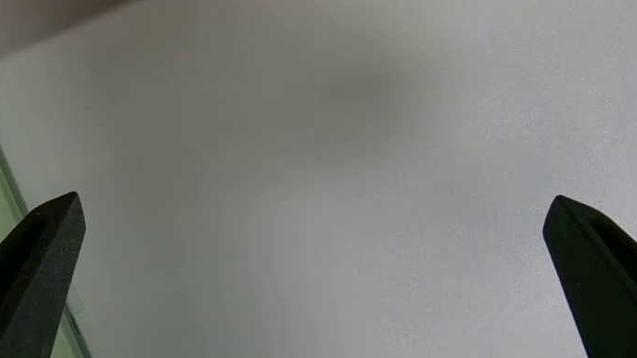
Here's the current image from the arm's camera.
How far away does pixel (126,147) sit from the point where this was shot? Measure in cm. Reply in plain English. The distance between the lens and pixel (126,147) is 24.4 cm.
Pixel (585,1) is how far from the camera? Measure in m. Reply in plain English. Pixel (585,1) appears at a camera distance of 0.215 m.
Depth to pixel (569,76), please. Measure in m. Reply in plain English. The distance between the lens and pixel (569,76) is 0.220 m.
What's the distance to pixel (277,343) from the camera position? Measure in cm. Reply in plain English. The camera sees pixel (277,343) at a depth of 25.3 cm.
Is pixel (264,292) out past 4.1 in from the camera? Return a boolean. True
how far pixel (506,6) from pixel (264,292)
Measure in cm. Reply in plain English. Pixel (264,292) lies at a distance from pixel (506,6) of about 14.0 cm.
